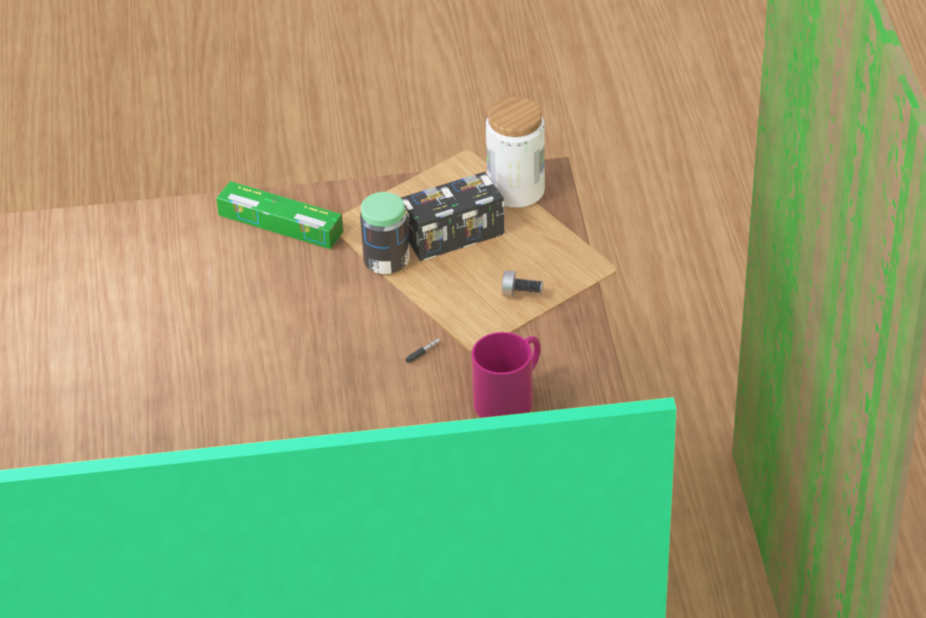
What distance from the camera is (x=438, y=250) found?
3.38 meters

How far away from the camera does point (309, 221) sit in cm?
339.3

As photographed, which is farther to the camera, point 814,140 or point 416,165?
point 416,165

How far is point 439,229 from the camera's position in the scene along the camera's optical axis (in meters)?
3.35

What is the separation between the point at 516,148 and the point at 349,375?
0.43m

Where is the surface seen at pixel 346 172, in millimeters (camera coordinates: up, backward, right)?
(277, -4666, -236)

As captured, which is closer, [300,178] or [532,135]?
[532,135]

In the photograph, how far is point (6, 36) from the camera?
16.505 ft

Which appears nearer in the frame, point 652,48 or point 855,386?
point 855,386

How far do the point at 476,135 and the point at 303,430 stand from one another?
1701 mm

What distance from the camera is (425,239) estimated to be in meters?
3.35

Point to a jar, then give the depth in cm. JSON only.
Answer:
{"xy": [516, 150], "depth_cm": 337.2}

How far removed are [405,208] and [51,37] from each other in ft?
6.25

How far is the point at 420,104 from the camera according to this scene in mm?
4818

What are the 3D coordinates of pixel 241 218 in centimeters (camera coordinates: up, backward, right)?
(13.5, -344.4, -33.3)

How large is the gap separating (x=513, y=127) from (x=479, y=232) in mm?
164

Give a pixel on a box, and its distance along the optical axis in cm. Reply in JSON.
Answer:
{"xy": [280, 215], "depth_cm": 340.5}

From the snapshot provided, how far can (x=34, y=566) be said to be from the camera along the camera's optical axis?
2865 mm

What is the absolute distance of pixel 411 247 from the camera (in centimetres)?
339.7
